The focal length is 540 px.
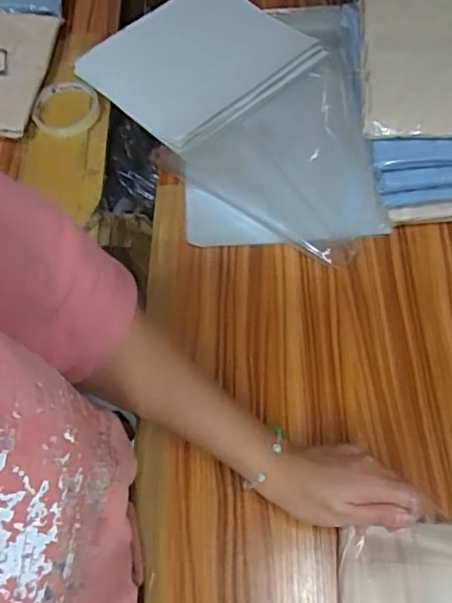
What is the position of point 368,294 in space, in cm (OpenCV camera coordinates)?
(15.4, -0.7, 56.8)

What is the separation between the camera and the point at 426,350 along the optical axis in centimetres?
54.4

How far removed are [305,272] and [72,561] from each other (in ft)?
1.33

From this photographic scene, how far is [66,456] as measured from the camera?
237mm

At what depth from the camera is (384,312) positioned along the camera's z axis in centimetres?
56.0

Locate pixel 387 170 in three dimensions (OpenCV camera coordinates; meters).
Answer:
(0.169, -0.136, 0.553)

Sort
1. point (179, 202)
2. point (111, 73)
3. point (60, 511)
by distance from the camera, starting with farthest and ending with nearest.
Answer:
1. point (111, 73)
2. point (179, 202)
3. point (60, 511)

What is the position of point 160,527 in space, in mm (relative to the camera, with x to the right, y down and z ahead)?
(-57, 200, 471)

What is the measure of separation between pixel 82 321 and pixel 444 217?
0.42m

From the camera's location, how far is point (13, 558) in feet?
0.70

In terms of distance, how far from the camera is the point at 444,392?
522 mm

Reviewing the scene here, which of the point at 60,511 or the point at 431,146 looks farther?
the point at 431,146

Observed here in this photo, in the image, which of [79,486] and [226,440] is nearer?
[79,486]

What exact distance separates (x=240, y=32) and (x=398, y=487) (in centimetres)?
64.3

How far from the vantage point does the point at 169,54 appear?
737mm

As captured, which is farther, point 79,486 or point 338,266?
point 338,266

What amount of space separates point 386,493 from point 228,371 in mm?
206

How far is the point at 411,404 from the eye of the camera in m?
0.52

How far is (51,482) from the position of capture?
0.752 feet

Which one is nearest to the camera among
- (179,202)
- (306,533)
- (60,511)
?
(60,511)

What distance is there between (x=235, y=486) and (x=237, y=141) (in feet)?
1.35

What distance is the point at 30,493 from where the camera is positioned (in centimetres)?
22.0

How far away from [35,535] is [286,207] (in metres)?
0.48
